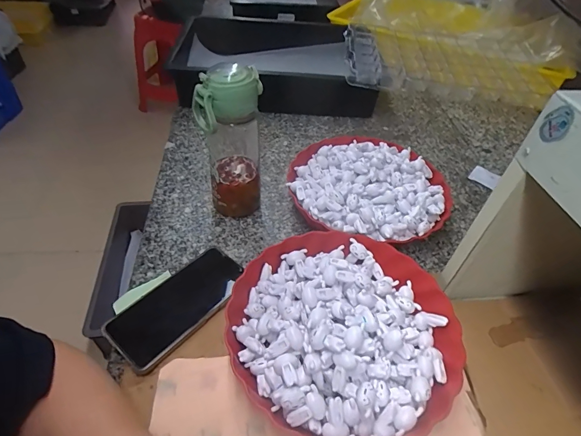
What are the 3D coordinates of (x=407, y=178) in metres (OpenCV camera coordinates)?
(0.178, -0.061, 0.557)

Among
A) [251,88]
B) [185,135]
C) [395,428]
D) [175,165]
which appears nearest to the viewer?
[395,428]

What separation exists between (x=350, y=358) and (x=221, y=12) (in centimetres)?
104.6

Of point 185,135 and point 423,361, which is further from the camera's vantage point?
point 185,135

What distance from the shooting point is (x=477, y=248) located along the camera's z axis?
0.383m

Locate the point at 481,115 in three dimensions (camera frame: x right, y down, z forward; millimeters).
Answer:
(428, -230, 822)

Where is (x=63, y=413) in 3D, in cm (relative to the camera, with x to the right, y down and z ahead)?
(-18.0, 15.5, 29.1)

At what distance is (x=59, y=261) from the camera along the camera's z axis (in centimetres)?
133.7

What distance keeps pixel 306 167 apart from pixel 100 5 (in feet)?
7.986

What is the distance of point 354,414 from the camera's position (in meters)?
0.331

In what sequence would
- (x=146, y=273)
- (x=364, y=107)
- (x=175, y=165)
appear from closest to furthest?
(x=146, y=273)
(x=175, y=165)
(x=364, y=107)

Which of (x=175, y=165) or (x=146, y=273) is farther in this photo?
(x=175, y=165)

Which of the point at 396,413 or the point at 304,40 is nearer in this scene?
the point at 396,413

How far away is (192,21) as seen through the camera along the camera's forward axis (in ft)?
2.764

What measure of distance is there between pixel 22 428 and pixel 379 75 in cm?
69.7

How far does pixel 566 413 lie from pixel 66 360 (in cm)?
48.3

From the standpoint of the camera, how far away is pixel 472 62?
0.793 meters

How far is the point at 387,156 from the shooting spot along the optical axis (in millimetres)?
585

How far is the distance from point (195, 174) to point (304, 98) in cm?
28.0

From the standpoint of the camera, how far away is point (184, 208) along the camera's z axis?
0.555 metres

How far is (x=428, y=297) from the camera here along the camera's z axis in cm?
43.4

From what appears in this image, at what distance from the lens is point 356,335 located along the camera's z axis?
1.166 ft

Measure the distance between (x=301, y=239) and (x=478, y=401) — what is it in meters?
0.255
